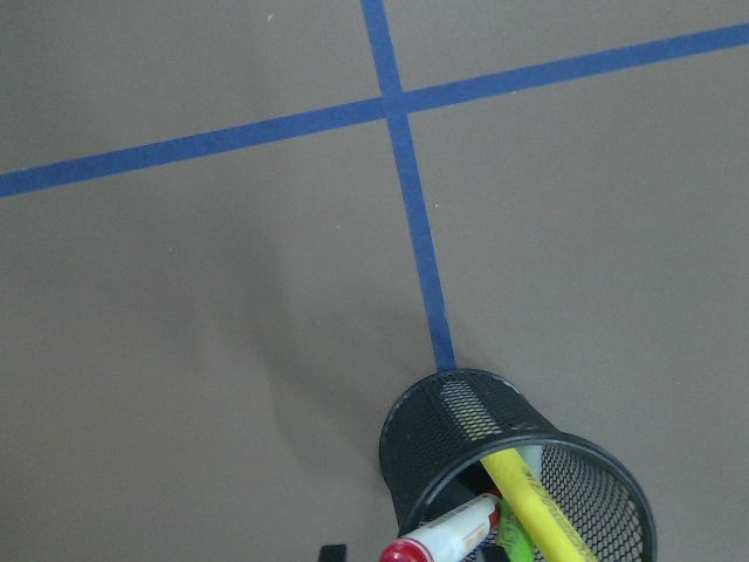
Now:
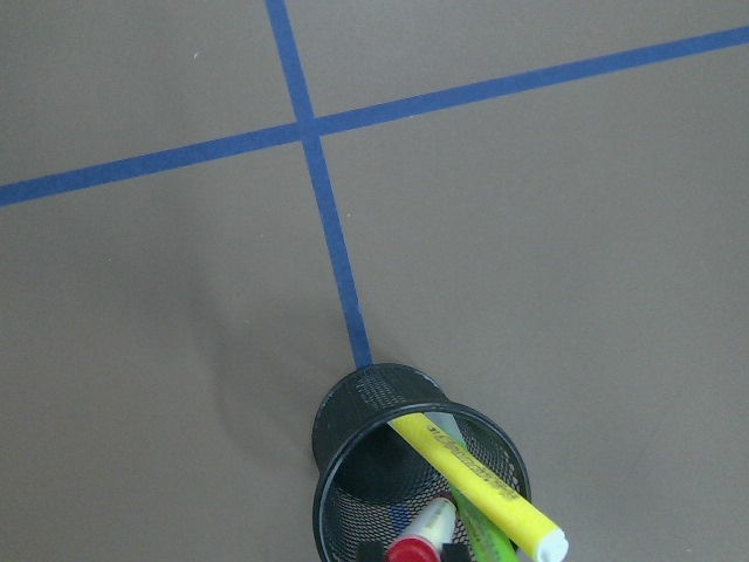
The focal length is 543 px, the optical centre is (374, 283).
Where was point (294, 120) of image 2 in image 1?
[379, 93]
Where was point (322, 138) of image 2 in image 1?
[410, 116]
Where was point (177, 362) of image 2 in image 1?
[240, 365]
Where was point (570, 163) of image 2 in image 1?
[696, 150]
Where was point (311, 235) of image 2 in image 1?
[394, 228]
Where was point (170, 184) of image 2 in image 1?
[238, 165]
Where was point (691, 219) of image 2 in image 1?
out of view
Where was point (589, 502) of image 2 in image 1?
[693, 539]
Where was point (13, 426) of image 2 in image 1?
[62, 429]
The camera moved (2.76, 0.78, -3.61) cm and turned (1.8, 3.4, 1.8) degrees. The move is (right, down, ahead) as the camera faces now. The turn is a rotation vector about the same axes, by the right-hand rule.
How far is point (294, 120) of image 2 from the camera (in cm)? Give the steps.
In image 1: (379, 93)
Lens distortion: small
Without the rotation = (379, 93) rotated by (-1.8, -3.4, -1.8) degrees = (341, 112)
Parallax in x = 341 - 294 = 47 px
Pixels from centre = 341 - 374 = -33 px
Depth = (focal length * move right - pixels from centre * move ahead) / parallax = (543 * 2.76 - (-33) * (-3.61)) / 47 = (1498.68 - 119.13) / 47 = 1379.55 / 47 = 29.4 cm
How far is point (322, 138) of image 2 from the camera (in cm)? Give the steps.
In image 1: (410, 116)
Lens distortion: small
Without the rotation = (410, 116) rotated by (-1.8, -3.4, -1.8) degrees = (373, 134)
Parallax in x = 373 - 322 = 51 px
Pixels from centre = 373 - 374 = -1 px
Depth = (focal length * move right - pixels from centre * move ahead) / parallax = (543 * 2.76 - (-1) * (-3.61)) / 51 = (1498.68 - 3.61) / 51 = 1495.07 / 51 = 29.3 cm
